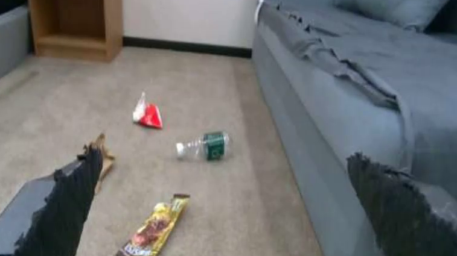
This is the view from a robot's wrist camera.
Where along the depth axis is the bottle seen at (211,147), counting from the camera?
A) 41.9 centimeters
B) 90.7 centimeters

B

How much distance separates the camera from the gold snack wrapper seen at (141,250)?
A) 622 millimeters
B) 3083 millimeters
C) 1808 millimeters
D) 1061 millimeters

A

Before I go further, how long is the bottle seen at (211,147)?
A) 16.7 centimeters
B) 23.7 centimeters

A

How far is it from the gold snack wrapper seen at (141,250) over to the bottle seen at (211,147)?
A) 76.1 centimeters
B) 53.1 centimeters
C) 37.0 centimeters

C

